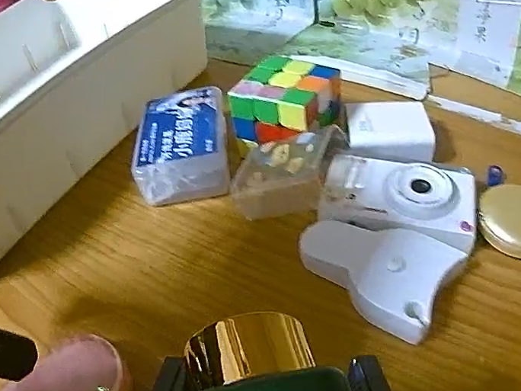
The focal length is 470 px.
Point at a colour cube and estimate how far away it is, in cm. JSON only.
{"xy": [284, 99], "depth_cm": 27.0}
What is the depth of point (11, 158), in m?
0.259
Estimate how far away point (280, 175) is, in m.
0.253
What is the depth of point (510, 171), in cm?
29.4
